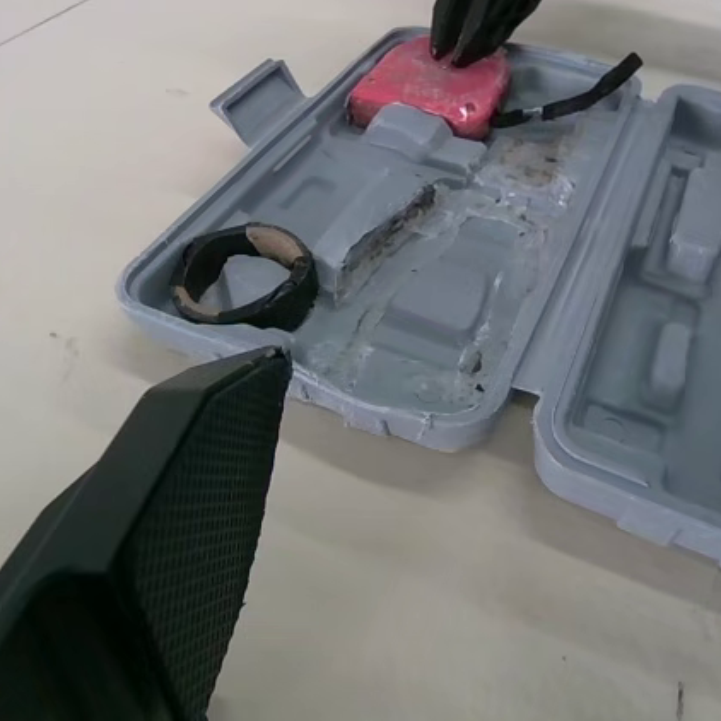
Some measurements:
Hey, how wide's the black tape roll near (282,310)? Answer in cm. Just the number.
4.4

